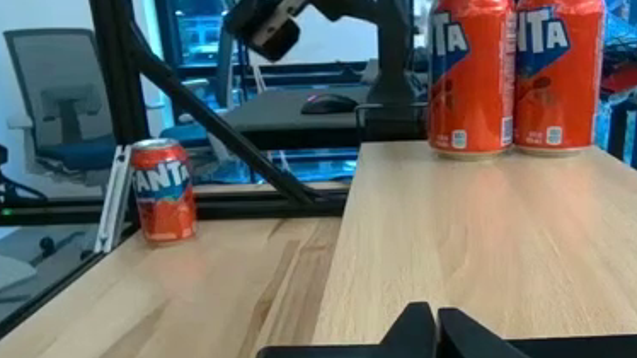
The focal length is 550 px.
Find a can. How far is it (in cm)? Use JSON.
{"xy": [559, 29], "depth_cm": 38.8}
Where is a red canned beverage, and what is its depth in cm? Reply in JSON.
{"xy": [162, 188], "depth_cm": 67.3}
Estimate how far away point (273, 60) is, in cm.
41.0
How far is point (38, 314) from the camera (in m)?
0.522
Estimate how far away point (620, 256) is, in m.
0.243
